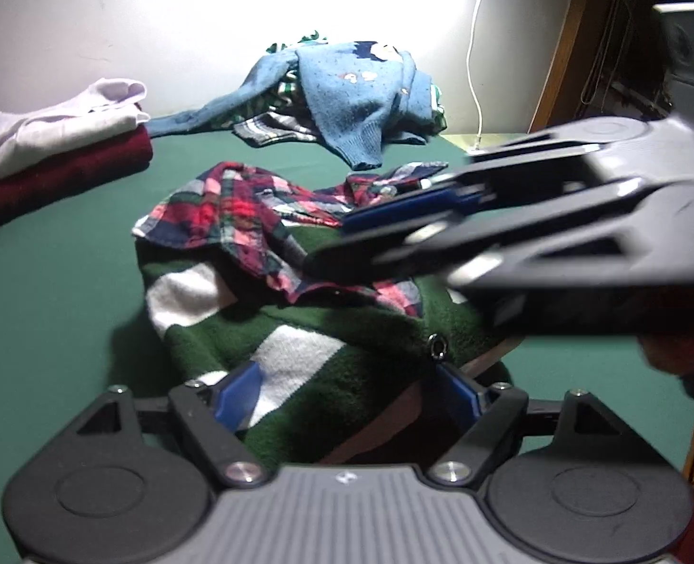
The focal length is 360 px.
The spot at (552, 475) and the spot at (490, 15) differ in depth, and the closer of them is the spot at (552, 475).
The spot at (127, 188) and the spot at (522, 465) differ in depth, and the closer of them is the spot at (522, 465).
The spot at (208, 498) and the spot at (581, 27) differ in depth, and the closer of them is the spot at (208, 498).
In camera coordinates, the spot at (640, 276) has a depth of 5.0 centimetres.
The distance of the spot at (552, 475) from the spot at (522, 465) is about 0.7 centimetres.
